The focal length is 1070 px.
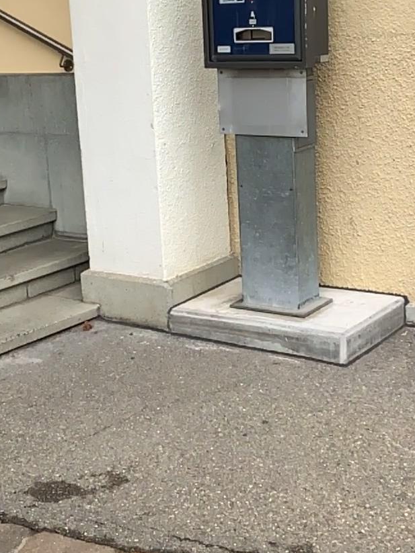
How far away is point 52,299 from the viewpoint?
466 cm

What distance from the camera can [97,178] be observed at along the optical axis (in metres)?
4.48

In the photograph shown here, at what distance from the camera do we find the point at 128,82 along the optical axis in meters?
4.30

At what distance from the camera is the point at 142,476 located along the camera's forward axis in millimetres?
3259

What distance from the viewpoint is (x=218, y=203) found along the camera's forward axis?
479 centimetres

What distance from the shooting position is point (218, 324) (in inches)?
175

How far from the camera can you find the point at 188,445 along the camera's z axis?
11.3 feet

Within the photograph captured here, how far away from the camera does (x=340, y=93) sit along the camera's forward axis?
4407mm

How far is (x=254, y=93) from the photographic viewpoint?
410 cm
